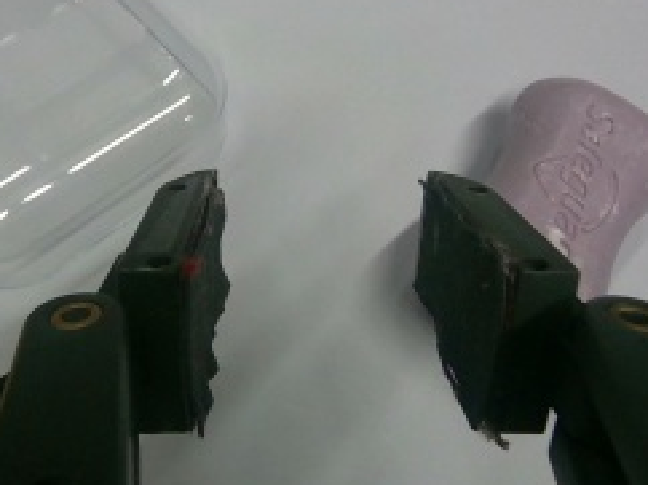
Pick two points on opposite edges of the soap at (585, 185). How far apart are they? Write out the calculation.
Real size ~ 4.2 cm
Edge pixels: (505, 135), (638, 219)
Size in the image = sqrt((638 - 505)**2 + (219 - 135)**2) = 157 px
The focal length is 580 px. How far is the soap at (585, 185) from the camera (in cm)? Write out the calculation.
Distance from the camera = focal length * real size / size in the image = 580 * 4.2 / 157 = 15.5 cm
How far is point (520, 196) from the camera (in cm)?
15.2
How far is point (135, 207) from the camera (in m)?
0.174
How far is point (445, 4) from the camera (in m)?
0.219
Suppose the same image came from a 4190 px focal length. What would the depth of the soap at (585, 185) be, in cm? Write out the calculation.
Distance from the camera = focal length * real size / size in the image = 4190 * 4.2 / 157 = 112.1 cm
